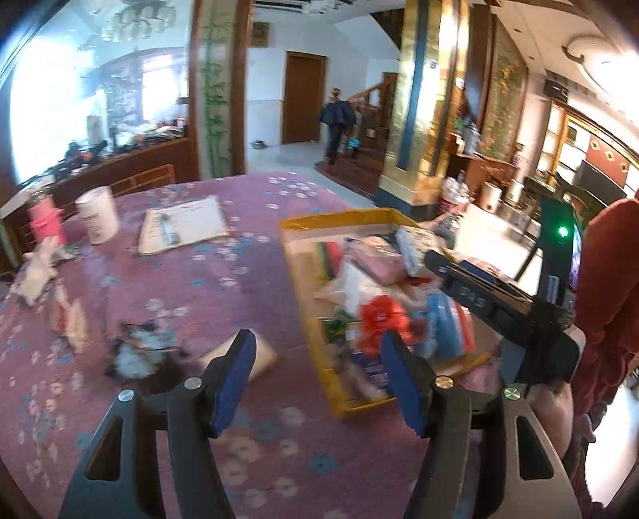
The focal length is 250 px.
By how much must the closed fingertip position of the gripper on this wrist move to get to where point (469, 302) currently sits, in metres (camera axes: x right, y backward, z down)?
(0.106, -0.017, -0.012)

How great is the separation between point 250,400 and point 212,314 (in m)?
0.12

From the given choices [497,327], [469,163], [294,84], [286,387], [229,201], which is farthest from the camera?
[294,84]

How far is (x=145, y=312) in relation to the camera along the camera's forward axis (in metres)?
0.27

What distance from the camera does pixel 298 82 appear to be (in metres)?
3.78

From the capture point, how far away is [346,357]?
0.749ft

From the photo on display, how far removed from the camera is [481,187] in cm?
279.8

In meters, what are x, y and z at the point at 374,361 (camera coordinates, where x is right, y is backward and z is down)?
(0.052, -0.215, 0.086)

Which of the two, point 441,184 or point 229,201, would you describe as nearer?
point 229,201

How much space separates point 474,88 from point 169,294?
3384mm

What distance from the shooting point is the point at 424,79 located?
142.4 centimetres

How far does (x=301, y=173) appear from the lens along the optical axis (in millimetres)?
3061

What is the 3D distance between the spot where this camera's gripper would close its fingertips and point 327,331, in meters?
0.12

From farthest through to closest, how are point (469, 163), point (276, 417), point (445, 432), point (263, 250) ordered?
point (469, 163), point (263, 250), point (276, 417), point (445, 432)

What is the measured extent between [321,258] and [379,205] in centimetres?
221.6

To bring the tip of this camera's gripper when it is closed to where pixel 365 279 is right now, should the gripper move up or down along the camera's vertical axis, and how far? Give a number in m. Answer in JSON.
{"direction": "up", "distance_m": 0.023}

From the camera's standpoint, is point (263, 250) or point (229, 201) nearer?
point (263, 250)

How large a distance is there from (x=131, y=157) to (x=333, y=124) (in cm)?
261.2

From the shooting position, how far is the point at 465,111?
2.12 metres

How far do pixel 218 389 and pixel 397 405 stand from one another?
203 mm

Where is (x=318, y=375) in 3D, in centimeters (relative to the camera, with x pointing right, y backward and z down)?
(-0.1, -23.6, 10.9)

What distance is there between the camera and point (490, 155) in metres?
2.76

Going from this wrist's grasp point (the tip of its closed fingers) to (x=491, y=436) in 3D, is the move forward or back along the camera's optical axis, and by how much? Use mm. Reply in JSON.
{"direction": "back", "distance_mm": 78}

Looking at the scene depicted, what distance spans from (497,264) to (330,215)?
7.159 ft

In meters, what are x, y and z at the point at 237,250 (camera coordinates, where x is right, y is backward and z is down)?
(-0.136, -0.395, -0.032)

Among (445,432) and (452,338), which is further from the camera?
(452,338)

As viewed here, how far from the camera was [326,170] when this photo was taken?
3.10 meters
